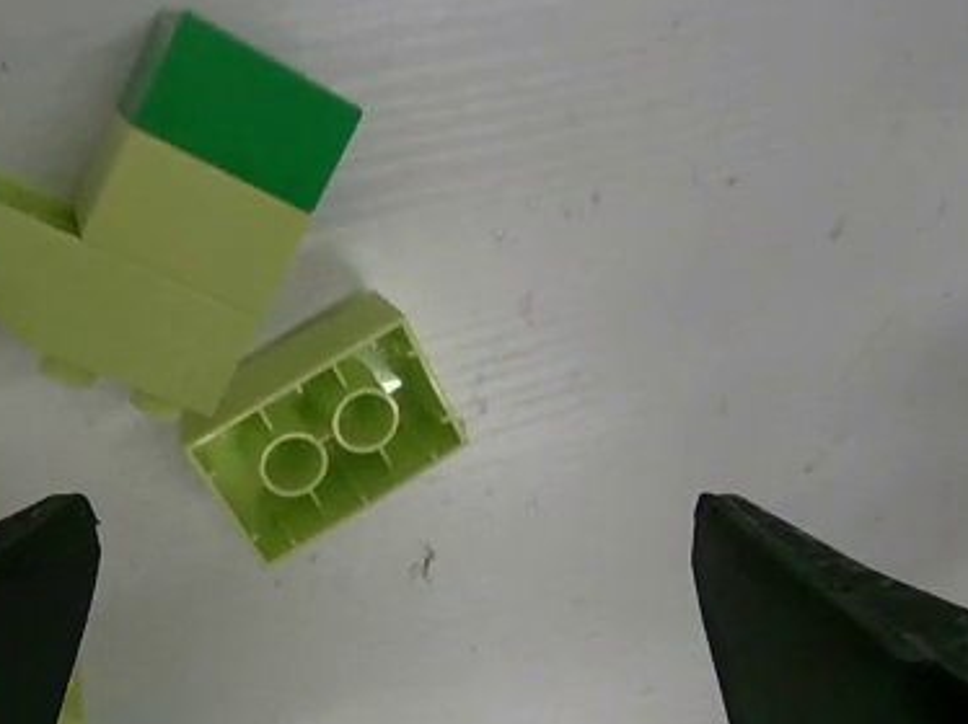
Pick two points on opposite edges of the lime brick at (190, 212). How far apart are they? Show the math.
True span ≈ 1.8 cm
Endpoints: (160, 273), (213, 169)
Span in the image = √((213 − 160)² + (273 − 169)²) = 117 px
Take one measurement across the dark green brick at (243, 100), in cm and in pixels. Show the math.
True span ≈ 1.8 cm
Endpoints: (212, 164), (265, 58)
Span in the image = √((265 − 212)² + (164 − 58)²) = 119 px
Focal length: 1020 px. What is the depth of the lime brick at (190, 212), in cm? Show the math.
Depth = focal length × true span / span in the image = 1020 × 1.8 / 117 = 15.7 cm
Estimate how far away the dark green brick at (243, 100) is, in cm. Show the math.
Depth = focal length × true span / span in the image = 1020 × 1.8 / 119 = 15.4 cm
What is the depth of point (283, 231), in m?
0.165
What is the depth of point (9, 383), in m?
0.189
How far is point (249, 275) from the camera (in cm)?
16.6
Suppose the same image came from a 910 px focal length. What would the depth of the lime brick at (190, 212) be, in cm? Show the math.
Depth = focal length × true span / span in the image = 910 × 1.8 / 117 = 14.0 cm
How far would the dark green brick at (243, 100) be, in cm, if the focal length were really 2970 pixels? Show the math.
Depth = focal length × true span / span in the image = 2970 × 1.8 / 119 = 44.9 cm
